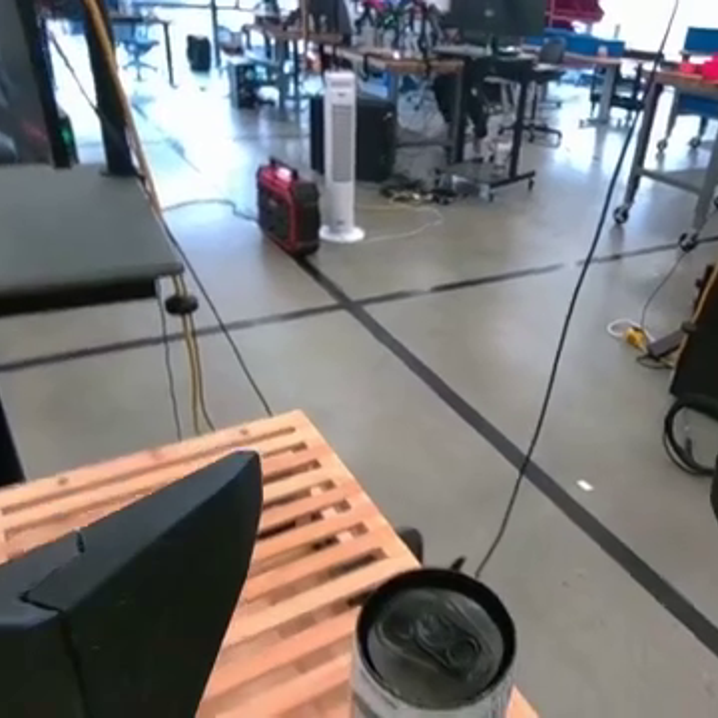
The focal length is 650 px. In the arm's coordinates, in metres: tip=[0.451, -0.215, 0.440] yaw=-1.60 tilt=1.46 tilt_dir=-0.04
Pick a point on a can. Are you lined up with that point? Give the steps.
Can: at (435, 641)
Going straight down, the gripper lands: below the image
Offset right in the image ~ -0.001 m
Offset up in the image ~ 0.060 m
Image right, in the arm's axes = (cos(yaw), sin(yaw)) = (cos(-1.60), sin(-1.60)) = (-0.029, -1.000)
Image up, in the arm's axes = (-sin(yaw), cos(yaw)) = (1.000, -0.029)
Move = offset right * image right + offset up * image up = -0.001 * (-0.029, -1.000) + 0.060 * (1.000, -0.029) = (0.060, -0.001) m
New position = tip + move = (0.451, -0.215) + (0.060, -0.001) = (0.511, -0.216) m
Length of the move = sqrt(0.060**2 + (-0.001)**2) = 0.060 m
Lined up (within 0.02 m)? 0.060 >= 0.02, so no
